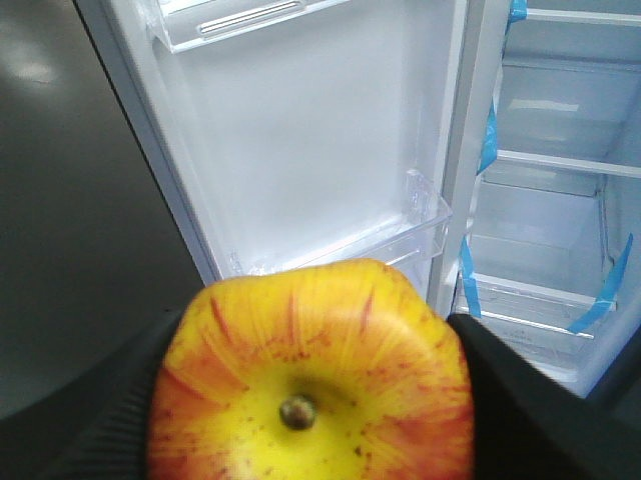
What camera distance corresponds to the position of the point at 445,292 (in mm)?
1007

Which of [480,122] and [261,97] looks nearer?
[261,97]

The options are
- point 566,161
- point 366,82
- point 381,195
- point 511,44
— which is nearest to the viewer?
point 366,82

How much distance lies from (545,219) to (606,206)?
0.165 meters

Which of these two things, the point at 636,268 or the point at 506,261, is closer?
the point at 636,268

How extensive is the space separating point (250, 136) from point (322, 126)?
0.085 meters

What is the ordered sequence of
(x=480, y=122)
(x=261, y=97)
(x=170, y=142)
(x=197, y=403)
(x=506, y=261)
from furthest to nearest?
1. (x=506, y=261)
2. (x=480, y=122)
3. (x=261, y=97)
4. (x=170, y=142)
5. (x=197, y=403)

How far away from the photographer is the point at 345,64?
0.501 m

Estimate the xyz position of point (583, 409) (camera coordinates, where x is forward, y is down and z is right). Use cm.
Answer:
(7.9, 3.0, 4.2)

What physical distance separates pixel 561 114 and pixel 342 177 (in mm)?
802

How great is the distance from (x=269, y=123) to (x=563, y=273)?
3.480 ft

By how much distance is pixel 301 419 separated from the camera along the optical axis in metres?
0.090

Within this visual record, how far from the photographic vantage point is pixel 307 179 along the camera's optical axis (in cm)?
58.5

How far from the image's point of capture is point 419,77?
0.552m

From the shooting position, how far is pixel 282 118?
20.08 inches

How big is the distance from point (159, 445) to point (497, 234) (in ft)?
4.524

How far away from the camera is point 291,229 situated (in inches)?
24.60

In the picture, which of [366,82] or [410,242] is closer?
[366,82]

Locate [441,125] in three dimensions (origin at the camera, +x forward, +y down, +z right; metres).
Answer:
(0.580, -0.115, 0.143)

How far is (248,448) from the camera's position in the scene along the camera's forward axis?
0.087 metres

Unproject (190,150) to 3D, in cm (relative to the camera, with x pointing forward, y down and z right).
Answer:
(45.5, -6.7, -11.8)

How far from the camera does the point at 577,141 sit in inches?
47.68

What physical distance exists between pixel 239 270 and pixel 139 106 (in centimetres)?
23.6
